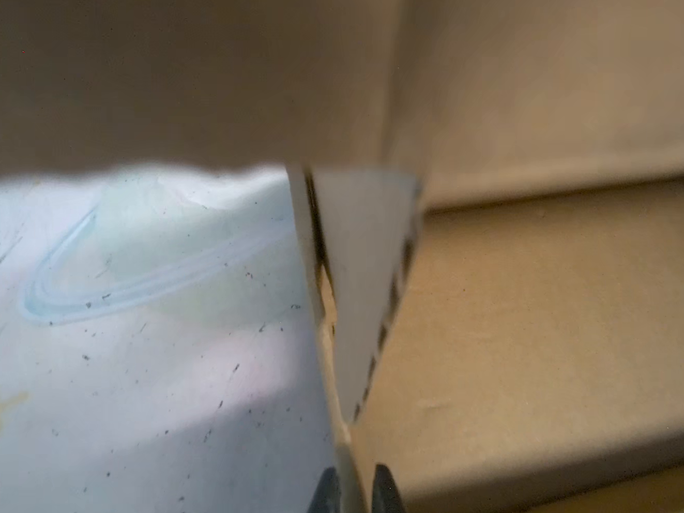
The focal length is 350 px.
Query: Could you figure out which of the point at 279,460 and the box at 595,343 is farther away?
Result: the box at 595,343
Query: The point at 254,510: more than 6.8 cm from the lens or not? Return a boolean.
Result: true
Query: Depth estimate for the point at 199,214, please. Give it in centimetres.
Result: about 23.3 cm
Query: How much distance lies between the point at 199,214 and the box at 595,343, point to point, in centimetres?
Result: about 24.7 cm
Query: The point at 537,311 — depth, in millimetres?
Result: about 192 mm
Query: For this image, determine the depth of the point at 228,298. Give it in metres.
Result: about 0.199 m
